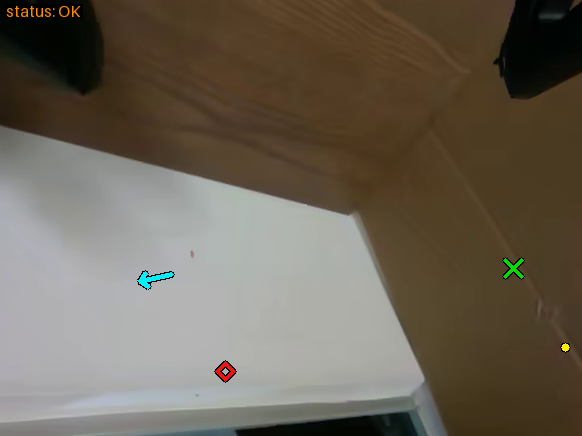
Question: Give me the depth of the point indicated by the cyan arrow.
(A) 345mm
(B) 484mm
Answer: (B) 484mm

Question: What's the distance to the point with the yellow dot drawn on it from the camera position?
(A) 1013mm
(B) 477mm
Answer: (B) 477mm

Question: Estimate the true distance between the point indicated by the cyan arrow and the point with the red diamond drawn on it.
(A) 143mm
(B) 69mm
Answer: (A) 143mm

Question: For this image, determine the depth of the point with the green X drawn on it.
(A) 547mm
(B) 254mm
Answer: (A) 547mm

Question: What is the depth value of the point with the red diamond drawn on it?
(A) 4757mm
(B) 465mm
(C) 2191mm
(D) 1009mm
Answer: (B) 465mm

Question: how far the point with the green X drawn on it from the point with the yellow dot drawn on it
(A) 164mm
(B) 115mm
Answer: (B) 115mm

